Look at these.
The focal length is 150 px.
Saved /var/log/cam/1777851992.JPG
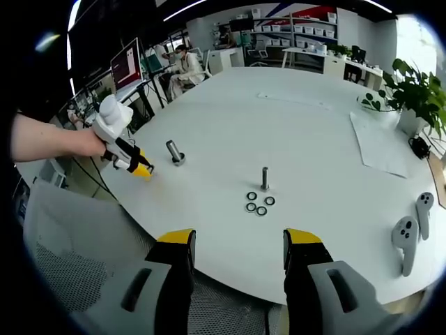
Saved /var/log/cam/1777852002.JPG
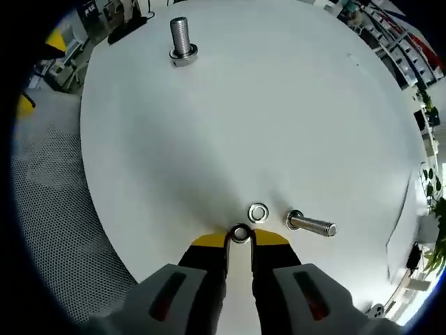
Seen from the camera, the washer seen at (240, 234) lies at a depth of 4.8in.
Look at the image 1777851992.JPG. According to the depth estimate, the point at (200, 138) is 16.3in from the camera.
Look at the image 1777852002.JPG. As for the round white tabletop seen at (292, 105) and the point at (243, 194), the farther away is the round white tabletop seen at (292, 105).
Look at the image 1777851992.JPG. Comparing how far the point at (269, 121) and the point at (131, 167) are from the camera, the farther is the point at (269, 121).
